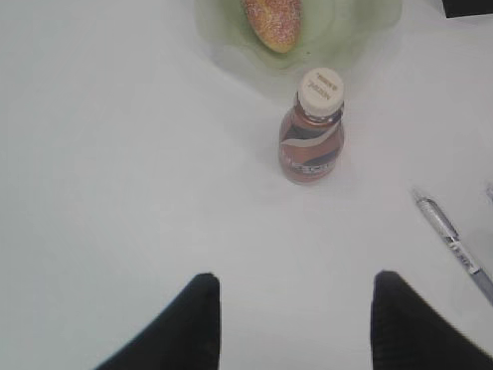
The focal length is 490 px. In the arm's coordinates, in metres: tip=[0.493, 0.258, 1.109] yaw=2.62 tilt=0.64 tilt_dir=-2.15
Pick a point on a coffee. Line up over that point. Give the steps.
Coffee: at (314, 130)
Where the gripper would land: (275, 313)
Error right in the image ≈ 0.025 m
Error up in the image ≈ 0.133 m
Image right, in the arm's axes = (cos(yaw), sin(yaw)) = (cos(2.62), sin(2.62)) = (-0.867, 0.498)
Image up, in the arm's axes = (-sin(yaw), cos(yaw)) = (-0.498, -0.867)
Move = error right * image right + error up * image up = 0.025 * (-0.867, 0.498) + 0.133 * (-0.498, -0.867) = (-0.088, -0.103) m
New position = tip + move = (0.493, 0.258) + (-0.088, -0.103) = (0.405, 0.155) m
Length of the move = sqrt((-0.088)^2 + (-0.103)^2) = 0.135 m
Already lined up (within 0.02 m)? 0.135 >= 0.02, so no
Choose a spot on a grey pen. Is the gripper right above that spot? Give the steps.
Grey pen: at (463, 256)
Where the gripper would land: (275, 313)
Error right in the image ≈ 0.180 m
Error up in the image ≈ 0.055 m
Image right, in the arm's axes = (cos(yaw), sin(yaw)) = (cos(2.62), sin(2.62)) = (-0.867, 0.498)
Image up, in the arm's axes = (-sin(yaw), cos(yaw)) = (-0.498, -0.867)
Move = error right * image right + error up * image up = 0.180 * (-0.867, 0.498) + 0.055 * (-0.498, -0.867) = (-0.183, 0.042) m
New position = tip + move = (0.493, 0.258) + (-0.183, 0.042) = (0.310, 0.300) m
Length of the move = sqrt((-0.183)^2 + 0.042^2) = 0.188 m
Lined up (within 0.02 m)? 0.188 >= 0.02, so no
